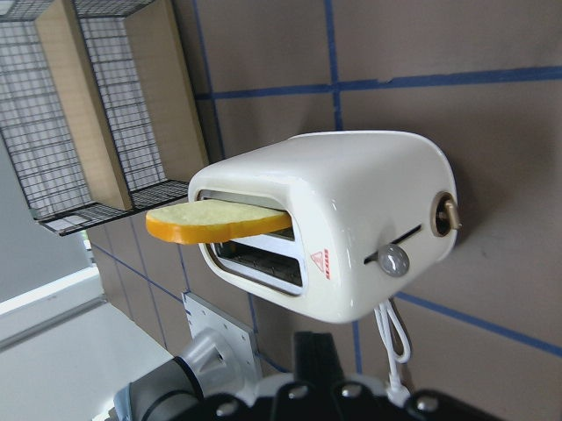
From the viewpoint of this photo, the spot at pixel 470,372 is forty-four centimetres away.
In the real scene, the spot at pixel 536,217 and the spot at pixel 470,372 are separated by twenty centimetres, point to point.
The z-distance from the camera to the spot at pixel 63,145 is sixty-nine centimetres.
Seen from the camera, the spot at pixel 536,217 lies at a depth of thirty-four centimetres.
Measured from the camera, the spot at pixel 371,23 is thirty-nine centimetres away.
